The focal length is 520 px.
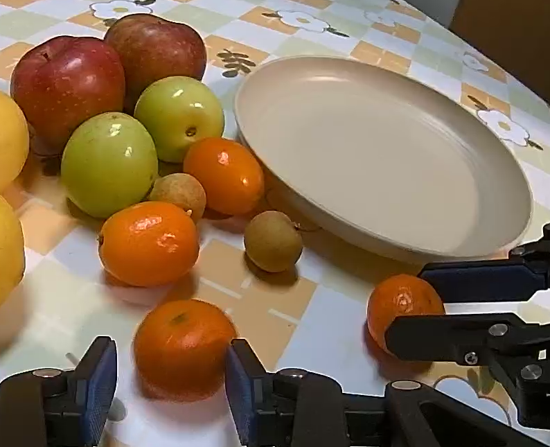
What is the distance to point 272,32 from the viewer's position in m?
0.462

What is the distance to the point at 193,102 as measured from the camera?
0.860 ft

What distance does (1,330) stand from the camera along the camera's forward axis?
0.593 ft

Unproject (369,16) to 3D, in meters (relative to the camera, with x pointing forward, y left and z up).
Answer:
(0.568, -0.118, 0.238)

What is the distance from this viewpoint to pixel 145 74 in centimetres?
27.5

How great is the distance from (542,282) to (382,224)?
0.340 feet

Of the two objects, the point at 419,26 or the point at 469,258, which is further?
the point at 419,26

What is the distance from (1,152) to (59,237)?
48mm

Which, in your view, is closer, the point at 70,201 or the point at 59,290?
the point at 59,290

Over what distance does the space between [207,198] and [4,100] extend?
0.108 m

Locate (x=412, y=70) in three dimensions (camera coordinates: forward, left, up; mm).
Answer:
(473, -136, 144)

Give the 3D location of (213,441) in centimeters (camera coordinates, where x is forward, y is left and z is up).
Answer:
(17.6, 2.0, -7.9)

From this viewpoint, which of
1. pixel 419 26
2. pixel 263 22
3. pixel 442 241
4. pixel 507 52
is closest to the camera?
pixel 442 241

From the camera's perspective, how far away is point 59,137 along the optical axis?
240 millimetres

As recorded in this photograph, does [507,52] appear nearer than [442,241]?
No

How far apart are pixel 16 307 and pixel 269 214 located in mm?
117

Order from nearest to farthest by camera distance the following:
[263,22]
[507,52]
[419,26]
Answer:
[263,22] < [419,26] < [507,52]

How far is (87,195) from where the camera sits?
0.220 meters

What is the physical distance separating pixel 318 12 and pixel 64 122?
38.4 cm

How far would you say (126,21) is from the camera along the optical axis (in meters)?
0.283

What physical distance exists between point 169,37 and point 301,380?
23.0 cm

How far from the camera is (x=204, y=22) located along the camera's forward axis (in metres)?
0.443

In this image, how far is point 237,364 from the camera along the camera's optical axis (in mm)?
131
